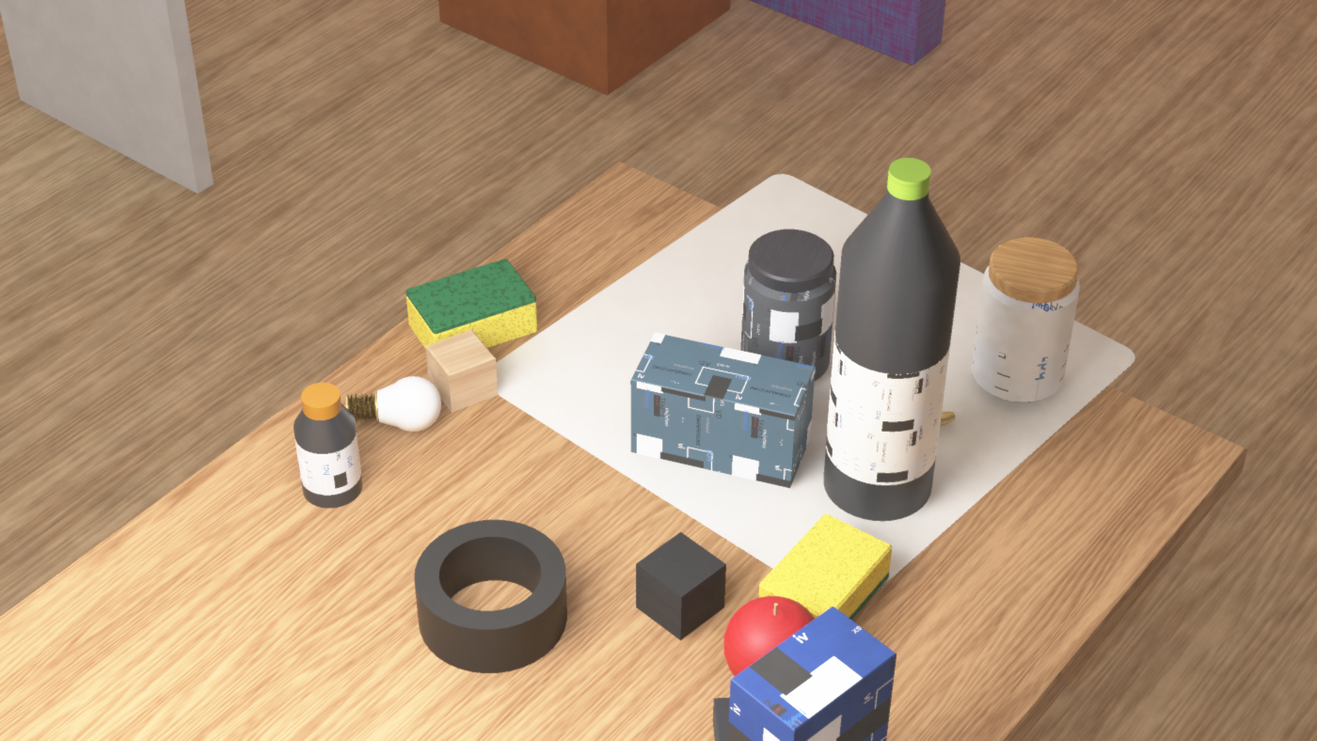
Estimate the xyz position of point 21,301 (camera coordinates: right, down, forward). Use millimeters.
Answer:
(-931, -101, 3112)

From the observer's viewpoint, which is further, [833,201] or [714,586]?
[833,201]

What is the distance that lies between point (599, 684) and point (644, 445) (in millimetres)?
247

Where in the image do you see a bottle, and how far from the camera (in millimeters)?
(327,448), 1660 millimeters

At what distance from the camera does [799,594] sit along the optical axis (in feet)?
5.21

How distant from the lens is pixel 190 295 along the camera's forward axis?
10.250 feet

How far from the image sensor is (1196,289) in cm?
315.3

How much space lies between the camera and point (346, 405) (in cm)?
174.6

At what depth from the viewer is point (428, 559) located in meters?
1.59

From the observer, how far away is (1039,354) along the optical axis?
1.76m

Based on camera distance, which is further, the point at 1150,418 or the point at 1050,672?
the point at 1150,418

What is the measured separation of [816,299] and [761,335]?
2.34 inches

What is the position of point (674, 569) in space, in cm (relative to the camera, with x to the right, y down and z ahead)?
(1.2, 14.8, 158.9)

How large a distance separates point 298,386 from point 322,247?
31.7 centimetres

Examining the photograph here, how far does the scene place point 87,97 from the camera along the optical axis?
11.027 ft

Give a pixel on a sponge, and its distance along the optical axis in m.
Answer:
[831, 569], 1.607 m

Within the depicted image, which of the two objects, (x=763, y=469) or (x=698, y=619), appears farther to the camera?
(x=763, y=469)

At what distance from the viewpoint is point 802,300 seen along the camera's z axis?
1747 mm

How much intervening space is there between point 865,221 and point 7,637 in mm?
712
